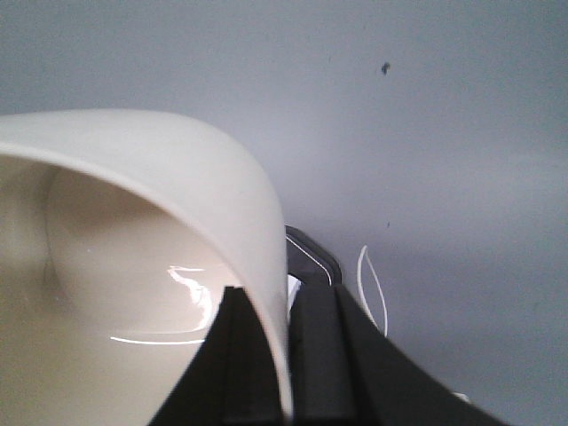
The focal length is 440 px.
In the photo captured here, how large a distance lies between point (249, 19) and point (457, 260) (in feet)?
2.486

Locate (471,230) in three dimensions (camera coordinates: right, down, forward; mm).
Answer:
(457, 77, 1073)

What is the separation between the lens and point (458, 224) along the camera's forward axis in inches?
42.61

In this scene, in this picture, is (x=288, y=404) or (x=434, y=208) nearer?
(x=288, y=404)

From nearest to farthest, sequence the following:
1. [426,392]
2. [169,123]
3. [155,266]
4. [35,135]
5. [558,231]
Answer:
[426,392]
[35,135]
[169,123]
[155,266]
[558,231]

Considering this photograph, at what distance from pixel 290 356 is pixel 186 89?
1.043 m

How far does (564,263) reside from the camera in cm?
112.7

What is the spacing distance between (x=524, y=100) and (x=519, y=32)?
15.7 cm

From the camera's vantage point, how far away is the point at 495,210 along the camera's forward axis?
989 mm

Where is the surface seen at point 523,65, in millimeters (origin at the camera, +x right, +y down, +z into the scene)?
(560, -312, 1036)

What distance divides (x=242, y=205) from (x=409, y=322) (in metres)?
1.086

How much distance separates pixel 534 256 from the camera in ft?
3.205

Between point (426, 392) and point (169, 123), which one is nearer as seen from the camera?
point (426, 392)

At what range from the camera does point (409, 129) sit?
41.94 inches

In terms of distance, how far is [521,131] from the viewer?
105.5 centimetres

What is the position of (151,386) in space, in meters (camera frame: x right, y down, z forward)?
(-0.055, 0.079, 0.184)

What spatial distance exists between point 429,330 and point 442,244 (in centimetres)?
22.4

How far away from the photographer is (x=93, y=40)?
1081 millimetres

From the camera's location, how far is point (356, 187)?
1080mm

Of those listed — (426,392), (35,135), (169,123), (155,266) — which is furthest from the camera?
(155,266)

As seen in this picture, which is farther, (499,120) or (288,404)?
(499,120)

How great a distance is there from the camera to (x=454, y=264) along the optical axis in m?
1.075

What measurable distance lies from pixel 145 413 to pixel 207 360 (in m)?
0.118
